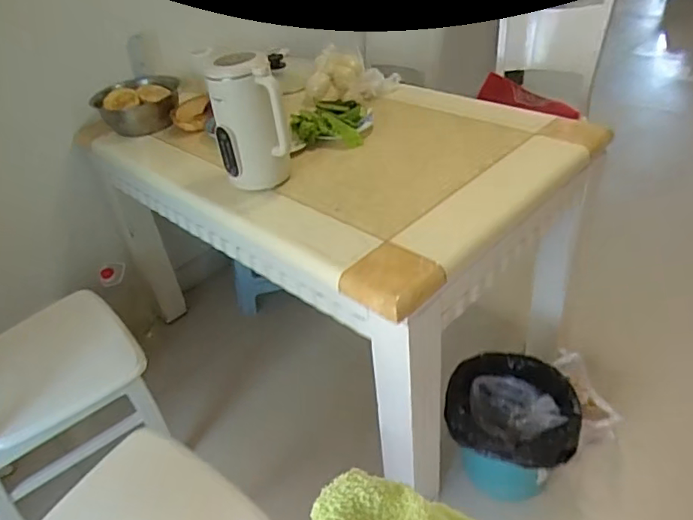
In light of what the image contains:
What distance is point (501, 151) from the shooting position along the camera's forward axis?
45.05 inches

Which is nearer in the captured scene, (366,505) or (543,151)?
(366,505)

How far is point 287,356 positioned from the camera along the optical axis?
1.888m

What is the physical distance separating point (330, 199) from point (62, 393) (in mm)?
752

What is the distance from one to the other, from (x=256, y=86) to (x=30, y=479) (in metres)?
0.993

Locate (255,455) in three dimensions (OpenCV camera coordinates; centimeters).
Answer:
(-30.6, 65.2, 181.6)

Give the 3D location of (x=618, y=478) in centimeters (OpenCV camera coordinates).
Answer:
(66.4, 53.4, 136.8)

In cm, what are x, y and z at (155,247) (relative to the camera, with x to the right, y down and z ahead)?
(-62.3, -4.1, 175.4)

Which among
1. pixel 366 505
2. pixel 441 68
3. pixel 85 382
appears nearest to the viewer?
pixel 366 505

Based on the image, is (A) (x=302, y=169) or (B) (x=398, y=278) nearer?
(B) (x=398, y=278)

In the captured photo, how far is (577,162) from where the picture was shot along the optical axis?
44.39 inches

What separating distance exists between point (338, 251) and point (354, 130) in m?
0.385

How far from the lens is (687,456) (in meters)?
1.417

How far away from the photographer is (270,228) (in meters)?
1.129

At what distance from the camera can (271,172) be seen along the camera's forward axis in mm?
1147

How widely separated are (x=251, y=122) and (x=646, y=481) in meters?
1.266

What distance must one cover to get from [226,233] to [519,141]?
663 millimetres

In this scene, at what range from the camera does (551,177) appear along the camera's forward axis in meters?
1.073

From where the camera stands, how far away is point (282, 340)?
188.5 centimetres

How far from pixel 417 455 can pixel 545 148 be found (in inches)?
26.08

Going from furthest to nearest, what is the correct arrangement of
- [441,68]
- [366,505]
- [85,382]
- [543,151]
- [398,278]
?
1. [441,68]
2. [85,382]
3. [543,151]
4. [398,278]
5. [366,505]

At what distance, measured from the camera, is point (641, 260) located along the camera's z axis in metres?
1.975

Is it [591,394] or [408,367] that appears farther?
[591,394]
